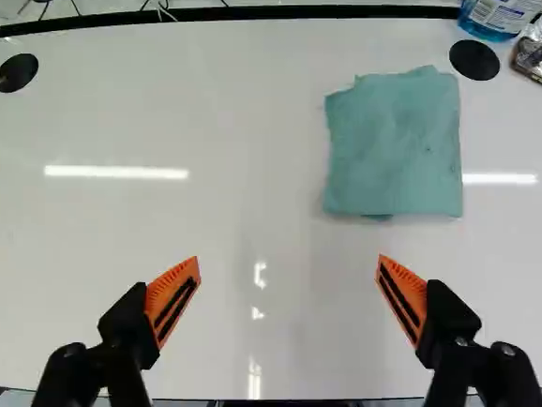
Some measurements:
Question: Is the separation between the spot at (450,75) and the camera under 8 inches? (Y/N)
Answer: N

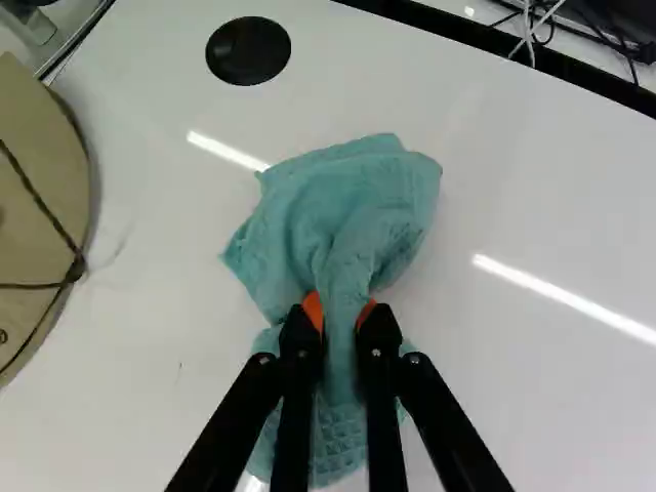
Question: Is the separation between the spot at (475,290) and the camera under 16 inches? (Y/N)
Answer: Y

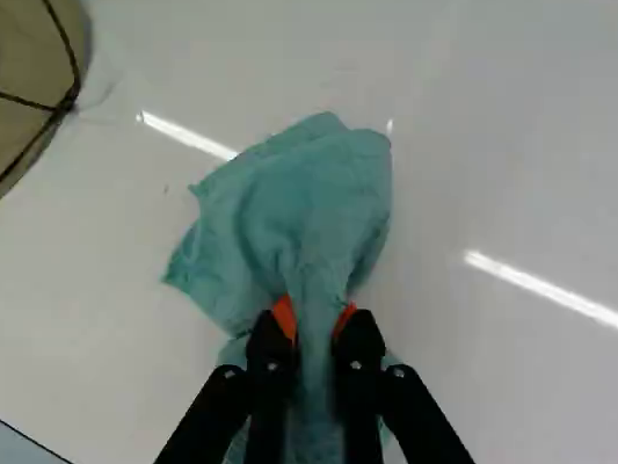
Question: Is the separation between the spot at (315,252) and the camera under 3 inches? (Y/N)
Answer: N

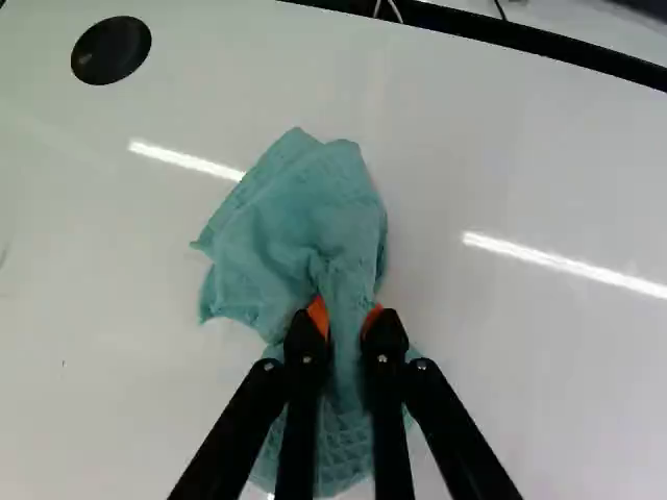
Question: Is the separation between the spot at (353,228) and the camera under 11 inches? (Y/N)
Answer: Y

